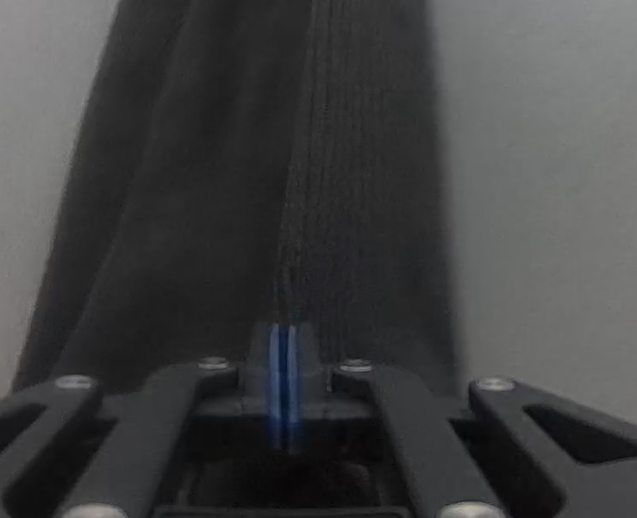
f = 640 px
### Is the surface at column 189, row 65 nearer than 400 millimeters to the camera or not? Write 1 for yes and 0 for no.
1

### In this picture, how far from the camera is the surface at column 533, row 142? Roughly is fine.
Roughly 230 millimeters.

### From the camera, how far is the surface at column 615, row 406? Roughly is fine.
That's 181 millimeters.

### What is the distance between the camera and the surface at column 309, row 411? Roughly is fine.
The camera is 97 millimeters from the surface at column 309, row 411.

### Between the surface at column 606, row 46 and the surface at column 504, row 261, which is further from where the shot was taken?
Probably the surface at column 606, row 46.

